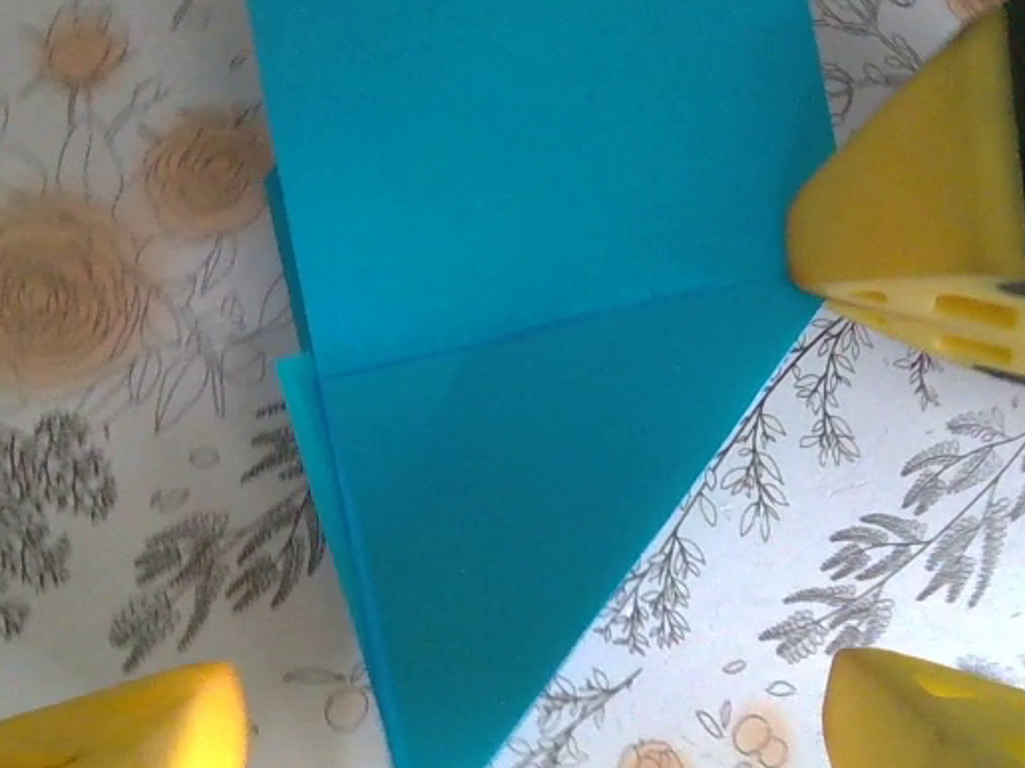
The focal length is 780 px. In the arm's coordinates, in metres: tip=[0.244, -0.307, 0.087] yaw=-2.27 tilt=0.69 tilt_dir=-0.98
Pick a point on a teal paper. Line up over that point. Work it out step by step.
Teal paper: at (550, 140)
Where the gripper would land: (497, 670)
Gap right in the image: about 0.006 m
Gap up in the image: about 0.081 m
Image right, in the arm's axes = (cos(yaw), sin(yaw)) = (cos(-2.27), sin(-2.27)) = (-0.644, -0.765)
Image up, in the arm's axes = (-sin(yaw), cos(yaw)) = (0.765, -0.644)
Move = gap right * image right + gap up * image up = 0.006 * (-0.644, -0.765) + 0.081 * (0.765, -0.644) = (0.058, -0.057) m
Target = tip + move = (0.244, -0.307) + (0.058, -0.057) = (0.302, -0.364) m
Distance to move = sqrt(0.058^2 + (-0.057)^2) = 0.081 m
Already lined up (within 0.02 m)? 0.081 >= 0.02, so no
